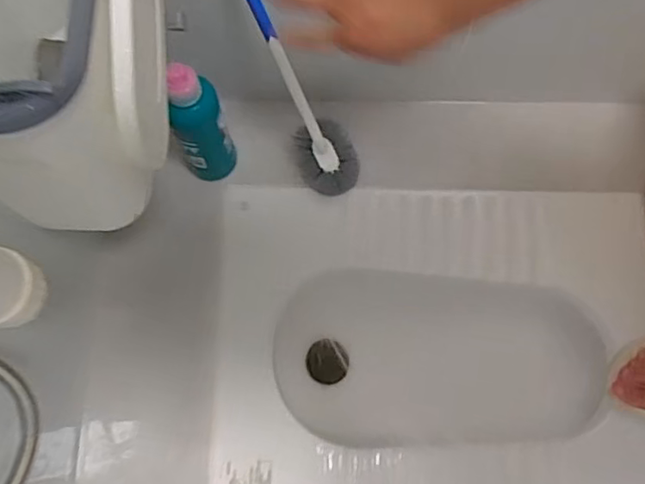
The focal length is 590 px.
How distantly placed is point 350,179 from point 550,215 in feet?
0.880

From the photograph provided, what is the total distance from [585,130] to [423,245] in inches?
11.13

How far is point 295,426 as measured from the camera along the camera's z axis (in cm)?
71.2

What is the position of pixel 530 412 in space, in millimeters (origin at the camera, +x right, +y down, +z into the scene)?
(253, 207, 720)

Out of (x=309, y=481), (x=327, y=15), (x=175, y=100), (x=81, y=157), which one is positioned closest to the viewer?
(x=81, y=157)

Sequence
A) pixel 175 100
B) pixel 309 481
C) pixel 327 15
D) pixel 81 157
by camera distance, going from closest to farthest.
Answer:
pixel 81 157 < pixel 327 15 < pixel 175 100 < pixel 309 481

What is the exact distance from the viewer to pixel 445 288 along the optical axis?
2.489ft

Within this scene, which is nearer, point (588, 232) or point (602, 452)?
point (602, 452)

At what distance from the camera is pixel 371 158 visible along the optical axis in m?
0.787

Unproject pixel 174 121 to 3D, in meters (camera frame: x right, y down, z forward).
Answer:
(-0.160, -0.130, 0.630)

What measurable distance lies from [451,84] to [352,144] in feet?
0.583

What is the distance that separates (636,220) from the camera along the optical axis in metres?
0.770

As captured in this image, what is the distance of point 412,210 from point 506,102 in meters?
0.215

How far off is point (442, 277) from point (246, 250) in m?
0.259

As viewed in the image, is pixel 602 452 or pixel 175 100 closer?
pixel 175 100

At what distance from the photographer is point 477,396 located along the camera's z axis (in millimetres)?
737

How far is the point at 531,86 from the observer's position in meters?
0.837

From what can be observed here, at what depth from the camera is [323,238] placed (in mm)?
775

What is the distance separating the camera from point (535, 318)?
0.747 m

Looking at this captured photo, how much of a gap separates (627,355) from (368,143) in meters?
0.415

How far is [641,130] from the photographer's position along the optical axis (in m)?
0.807

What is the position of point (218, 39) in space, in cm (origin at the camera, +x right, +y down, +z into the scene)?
(-13.6, -26.4, 76.0)

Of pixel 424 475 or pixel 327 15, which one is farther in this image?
pixel 424 475
